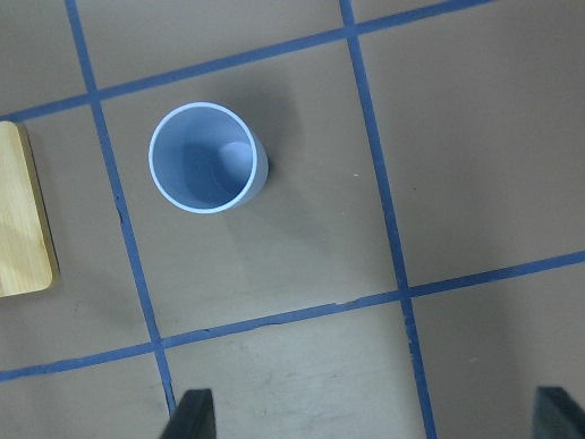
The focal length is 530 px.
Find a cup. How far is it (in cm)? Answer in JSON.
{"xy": [208, 161], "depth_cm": 46.9}
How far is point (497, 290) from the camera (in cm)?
47.6
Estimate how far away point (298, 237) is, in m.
0.480
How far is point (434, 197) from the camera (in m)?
0.468
